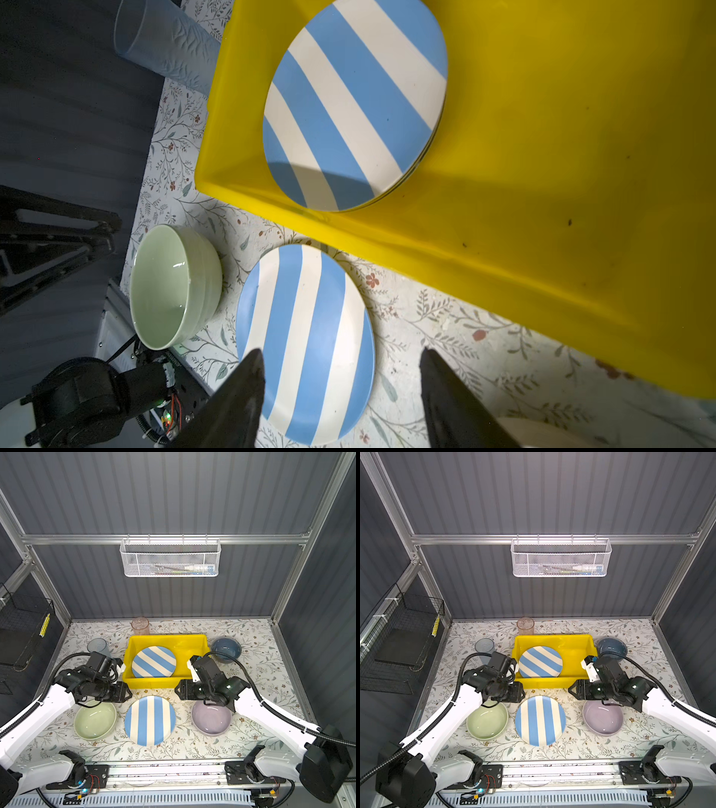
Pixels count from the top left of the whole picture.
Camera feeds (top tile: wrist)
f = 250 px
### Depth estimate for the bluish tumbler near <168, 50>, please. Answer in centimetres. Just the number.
27.8

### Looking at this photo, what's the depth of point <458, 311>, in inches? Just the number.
8.8

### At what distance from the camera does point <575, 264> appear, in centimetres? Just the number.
18.7

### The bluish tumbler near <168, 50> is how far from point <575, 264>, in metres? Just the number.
0.439

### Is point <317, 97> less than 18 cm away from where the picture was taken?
nope

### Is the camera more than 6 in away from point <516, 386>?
yep

